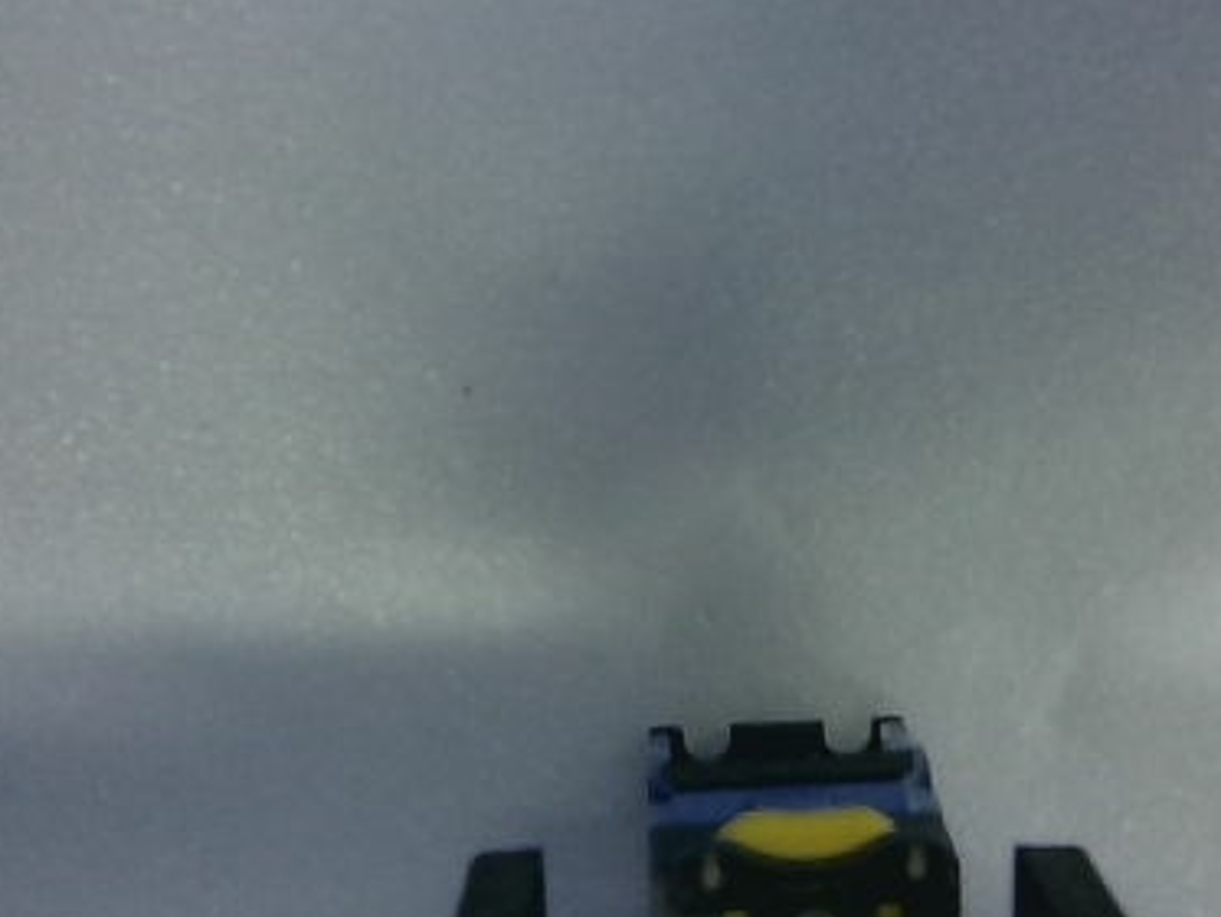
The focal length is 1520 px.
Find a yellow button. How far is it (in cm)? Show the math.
Location: (842, 830)
Edge pixels: (718, 836), (888, 836)
Size in the image = 888 - 718 = 170 px
Actual size ≈ 1.6 cm
Distance from the camera = focal length · actual size / size in the image = 1520 · 1.6 / 170 = 14.3 cm
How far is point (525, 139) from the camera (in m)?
0.169
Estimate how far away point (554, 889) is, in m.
0.178
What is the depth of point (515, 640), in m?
0.176
